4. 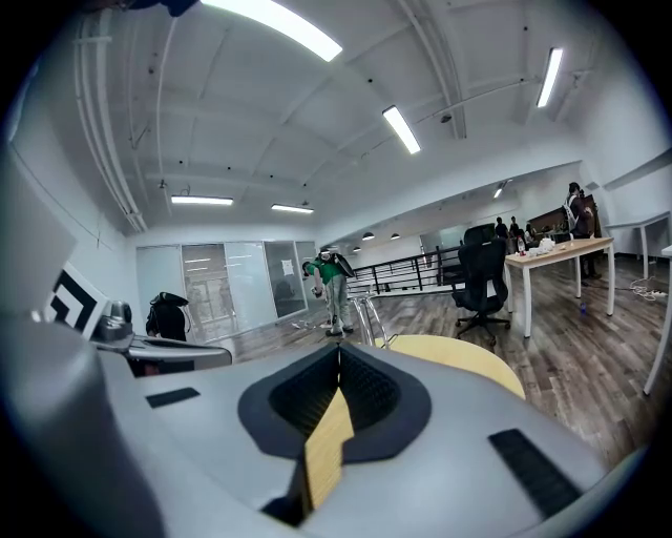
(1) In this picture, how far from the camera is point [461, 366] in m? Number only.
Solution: 0.31
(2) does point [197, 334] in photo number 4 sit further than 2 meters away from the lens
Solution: Yes.
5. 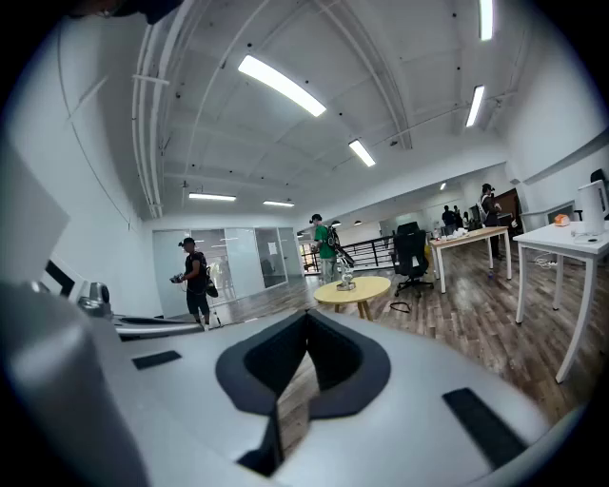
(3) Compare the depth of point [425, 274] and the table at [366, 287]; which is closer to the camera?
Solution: table at [366, 287]
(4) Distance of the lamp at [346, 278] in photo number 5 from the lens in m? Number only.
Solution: 0.97
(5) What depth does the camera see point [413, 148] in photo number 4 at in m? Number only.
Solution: 2.19
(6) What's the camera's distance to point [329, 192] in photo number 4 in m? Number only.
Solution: 4.88
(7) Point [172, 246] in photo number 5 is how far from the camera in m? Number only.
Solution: 3.25
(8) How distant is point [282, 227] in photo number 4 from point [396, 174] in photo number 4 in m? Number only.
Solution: 3.72
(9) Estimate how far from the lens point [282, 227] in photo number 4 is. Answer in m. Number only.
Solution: 4.99
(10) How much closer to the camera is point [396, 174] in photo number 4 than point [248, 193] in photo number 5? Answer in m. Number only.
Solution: 1.32
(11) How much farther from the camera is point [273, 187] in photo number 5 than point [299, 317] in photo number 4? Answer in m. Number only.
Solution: 0.67
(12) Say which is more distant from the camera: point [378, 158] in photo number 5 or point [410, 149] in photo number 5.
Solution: point [378, 158] in photo number 5
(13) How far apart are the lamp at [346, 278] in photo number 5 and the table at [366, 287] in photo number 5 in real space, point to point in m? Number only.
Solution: 0.17
